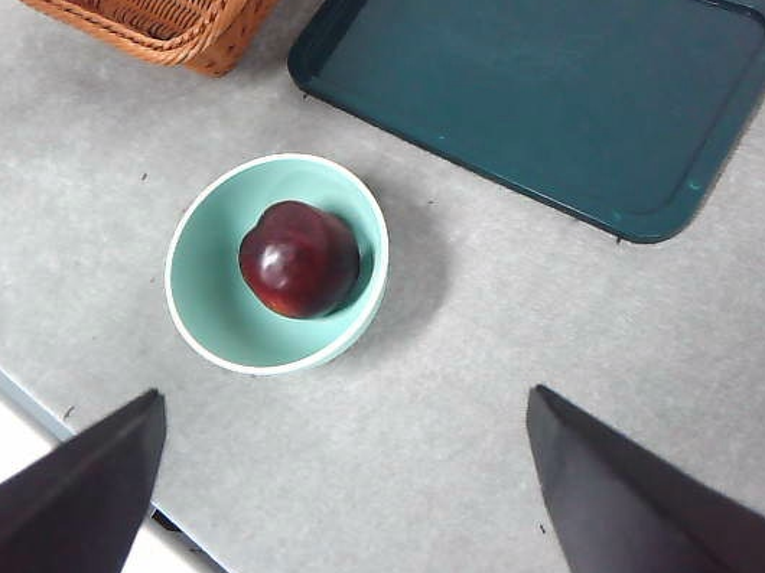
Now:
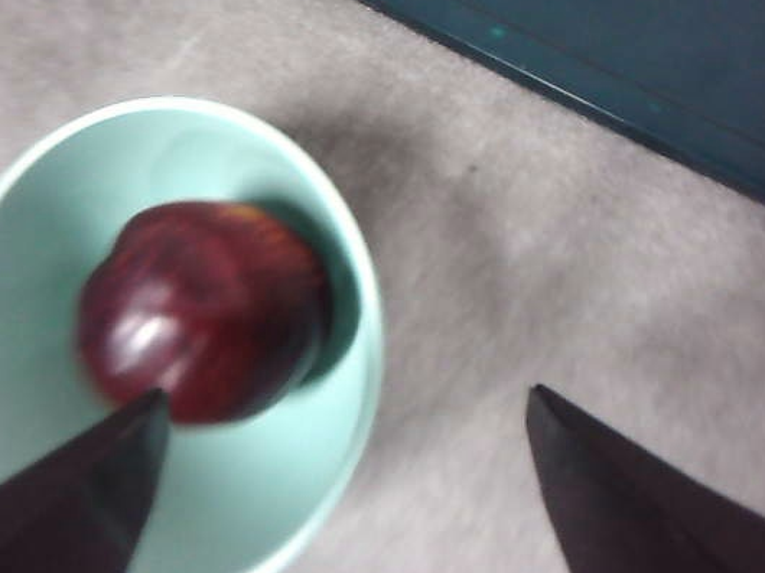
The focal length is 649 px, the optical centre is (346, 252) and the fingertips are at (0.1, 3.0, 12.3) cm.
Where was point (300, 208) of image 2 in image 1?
[344, 215]
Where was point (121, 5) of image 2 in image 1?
[241, 125]
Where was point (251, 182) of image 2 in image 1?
[320, 201]
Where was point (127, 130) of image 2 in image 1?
[262, 172]
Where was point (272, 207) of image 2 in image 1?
[329, 214]
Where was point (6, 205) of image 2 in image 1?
[201, 206]
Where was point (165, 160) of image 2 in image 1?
[278, 189]
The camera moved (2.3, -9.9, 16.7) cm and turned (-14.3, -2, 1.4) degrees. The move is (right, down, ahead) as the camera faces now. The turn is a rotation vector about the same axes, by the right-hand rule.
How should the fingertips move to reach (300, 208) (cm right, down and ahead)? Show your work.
Same point in image 1: (344, 215)
Lens distortion: small
Without the rotation = (344, 215) rotated by (14.3, 2, -1.4) degrees = (364, 46)
Disparity in y = 46 - 208 = -162 px
Pixels from centre = 46 - 252 = -206 px
Depth = (focal length · move down - pixels from centre · move ahead) / disparity = (649 · (-9.9) - (-206) · 16.7) / (-162) = (-6425.1 - (-3440.2)) / (-162) = -2984.9 / (-162) = 18.4 cm
Right of the camera = (x - centre x) · depth / focal length = (300 - 346) · 18.4 / 649 = -1.3 cm
Down from the camera = (y - centre y) · depth / focal length = (208 - 252) · 18.4 / 649 = -1.2 cm
From the fingertips = (right, down, depth) - fingertips = (-1.3, -1.2, 18.4) - (0.1, 3.0, 12.3) = (-1.4, -4.2, 6.1) cm
Between the fingers? no
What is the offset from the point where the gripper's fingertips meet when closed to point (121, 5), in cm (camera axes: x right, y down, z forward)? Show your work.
Same point in image 1: (241, 125)
Lens distortion: small
Without the rotation = (241, 125) rotated by (14.3, 2, -1.4) degrees = (251, -52)
Disparity in x = 251 - 121 = 130 px
Pixels from centre = 251 - 346 = -95 px
Depth = (focal length · move right - pixels from centre · move ahead) / disparity = (649 · 2.3 - (-95) · 16.7) / 130 = (1492.7 - (-1586.5)) / 130 = 3079.2 / 130 = 23.7 cm
Right of the camera = (x - centre x) · depth / focal length = (121 - 346) · 23.7 / 649 = -8.2 cm
Down from the camera = (y - centre y) · depth / focal length = (5 - 252) · 23.7 / 649 = -9.0 cm
From the fingertips = (right, down, depth) - fingertips = (-8.2, -9.0, 23.7) - (0.1, 3.0, 12.3) = (-8.3, -12.0, 11.4) cm
Between the fingers? no
